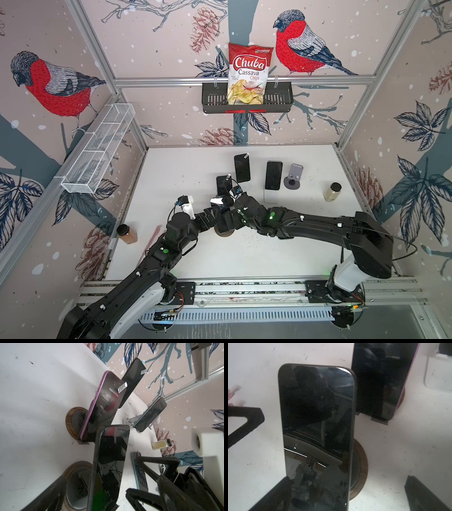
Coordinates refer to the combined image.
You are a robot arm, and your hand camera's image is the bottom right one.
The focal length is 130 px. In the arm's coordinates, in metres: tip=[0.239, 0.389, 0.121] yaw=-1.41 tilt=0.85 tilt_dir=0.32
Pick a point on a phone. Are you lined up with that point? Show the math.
Phone: pixel (317, 426)
Where the gripper would land if lowered straight down: (362, 473)
Gap right in the picture ≈ -0.030 m
Gap up in the picture ≈ 0.041 m
Picture right, in the arm's axes = (cos(yaw), sin(yaw)) = (cos(-1.41), sin(-1.41)) = (0.160, -0.987)
Picture up, in the arm's axes = (-sin(yaw), cos(yaw)) = (0.987, 0.160)
Move = gap right × picture right + gap up × picture up = -0.030 × (0.160, -0.987) + 0.041 × (0.987, 0.160) = (0.036, 0.036) m
Goal = tip + move = (0.239, 0.389) + (0.036, 0.036) = (0.275, 0.425) m
Length of the move = √(0.036² + 0.036²) = 0.051 m
Lined up (within 0.02 m)? 0.051 ≥ 0.02, so no
